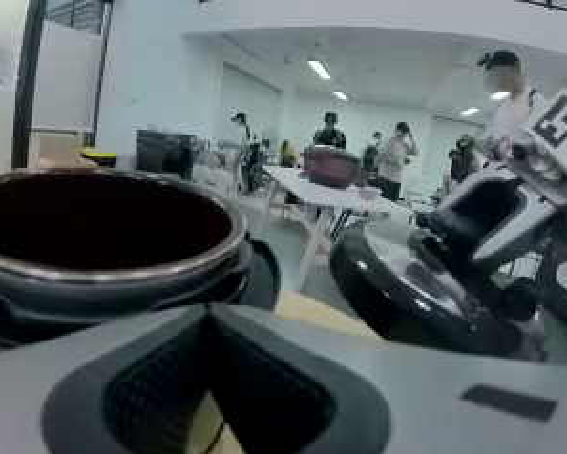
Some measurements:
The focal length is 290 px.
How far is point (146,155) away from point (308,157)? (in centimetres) 208.0cm
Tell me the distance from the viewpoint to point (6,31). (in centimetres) 150.9cm
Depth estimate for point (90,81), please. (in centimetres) 266.8cm
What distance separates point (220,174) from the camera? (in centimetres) 413.6cm
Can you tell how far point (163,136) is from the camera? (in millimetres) 2880mm
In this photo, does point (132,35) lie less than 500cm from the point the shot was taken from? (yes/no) yes
